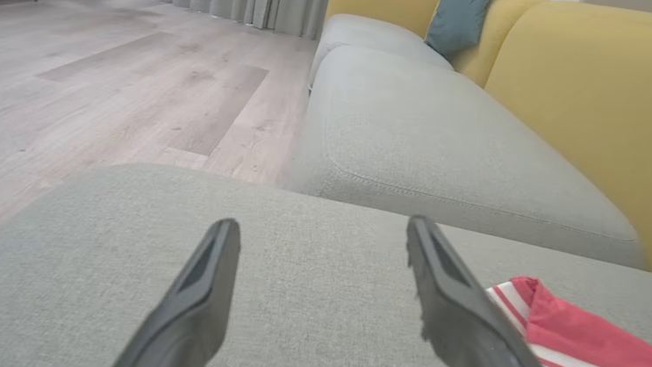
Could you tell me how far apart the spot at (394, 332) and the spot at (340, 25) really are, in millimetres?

1990 millimetres

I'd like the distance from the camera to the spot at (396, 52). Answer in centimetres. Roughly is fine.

159 centimetres

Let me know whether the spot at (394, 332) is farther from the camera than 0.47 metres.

no

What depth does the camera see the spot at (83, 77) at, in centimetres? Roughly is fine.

161 centimetres

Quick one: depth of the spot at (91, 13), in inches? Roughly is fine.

101 inches

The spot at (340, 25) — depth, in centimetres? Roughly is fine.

208 centimetres

